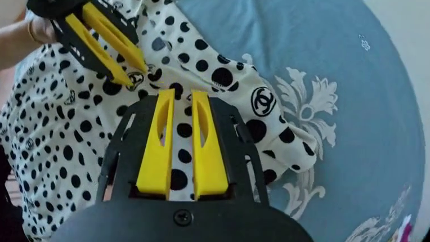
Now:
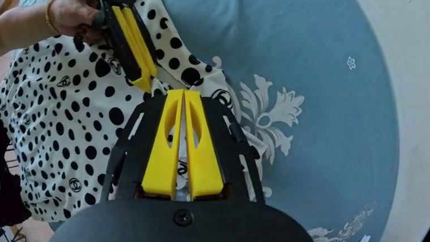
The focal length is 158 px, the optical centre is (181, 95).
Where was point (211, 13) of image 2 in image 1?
[231, 14]
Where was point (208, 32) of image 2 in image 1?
[232, 31]
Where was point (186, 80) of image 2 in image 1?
[216, 81]
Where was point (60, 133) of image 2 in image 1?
[68, 158]
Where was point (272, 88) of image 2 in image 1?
[306, 77]
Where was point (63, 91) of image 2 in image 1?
[72, 110]
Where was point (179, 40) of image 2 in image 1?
[204, 42]
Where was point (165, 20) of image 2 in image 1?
[185, 24]
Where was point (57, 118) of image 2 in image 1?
[64, 141]
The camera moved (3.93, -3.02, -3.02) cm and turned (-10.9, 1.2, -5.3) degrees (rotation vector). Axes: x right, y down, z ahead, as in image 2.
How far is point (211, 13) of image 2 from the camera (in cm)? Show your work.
In image 1: (231, 14)
Lens distortion: too large to triangulate
Estimated depth ≈ 22.6 cm
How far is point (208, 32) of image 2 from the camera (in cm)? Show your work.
In image 1: (232, 31)
Lens distortion: too large to triangulate
Estimated depth ≈ 22.5 cm
